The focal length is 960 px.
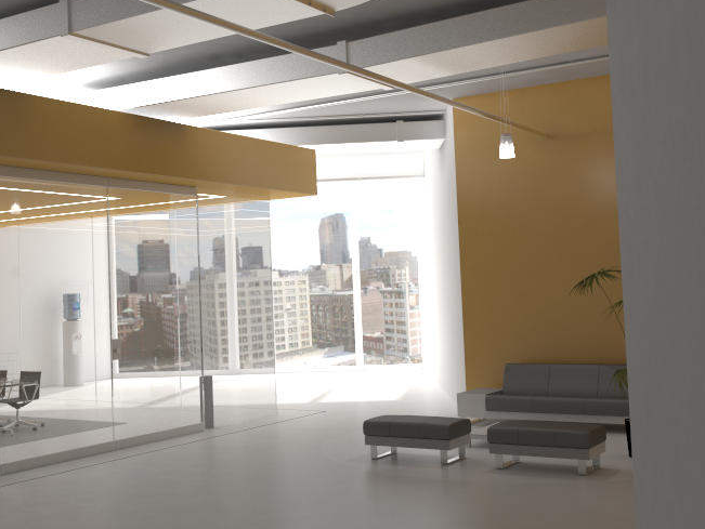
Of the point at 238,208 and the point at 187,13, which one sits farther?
the point at 238,208

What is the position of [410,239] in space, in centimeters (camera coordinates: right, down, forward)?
(131, -57, 2189)

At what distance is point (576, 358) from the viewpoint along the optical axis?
42.6ft

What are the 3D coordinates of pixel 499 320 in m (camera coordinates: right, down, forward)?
(2.02, 0.77, 13.50)

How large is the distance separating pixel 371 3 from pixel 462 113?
4932 mm

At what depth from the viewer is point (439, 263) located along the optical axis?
16.9 m

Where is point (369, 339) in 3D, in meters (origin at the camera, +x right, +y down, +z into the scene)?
(0.38, 1.68, 21.82)

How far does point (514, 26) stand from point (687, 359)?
4861mm

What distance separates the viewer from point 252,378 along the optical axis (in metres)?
13.8

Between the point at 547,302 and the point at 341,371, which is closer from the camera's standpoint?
the point at 547,302

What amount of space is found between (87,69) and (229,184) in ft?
8.47

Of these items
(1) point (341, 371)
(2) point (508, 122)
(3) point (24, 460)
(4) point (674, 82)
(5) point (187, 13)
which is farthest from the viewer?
(1) point (341, 371)

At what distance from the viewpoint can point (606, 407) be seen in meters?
11.7

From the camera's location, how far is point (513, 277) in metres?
13.4

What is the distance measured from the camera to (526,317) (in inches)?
524

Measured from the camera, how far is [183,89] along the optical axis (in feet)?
35.2

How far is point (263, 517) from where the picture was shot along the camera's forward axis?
7.76 m

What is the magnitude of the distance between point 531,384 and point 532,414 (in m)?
0.68

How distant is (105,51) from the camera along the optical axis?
8731 mm

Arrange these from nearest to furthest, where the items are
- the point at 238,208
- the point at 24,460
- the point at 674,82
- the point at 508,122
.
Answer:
the point at 674,82 → the point at 24,460 → the point at 508,122 → the point at 238,208

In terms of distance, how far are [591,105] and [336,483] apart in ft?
21.4

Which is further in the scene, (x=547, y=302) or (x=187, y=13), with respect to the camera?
(x=547, y=302)

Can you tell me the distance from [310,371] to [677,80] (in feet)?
57.8
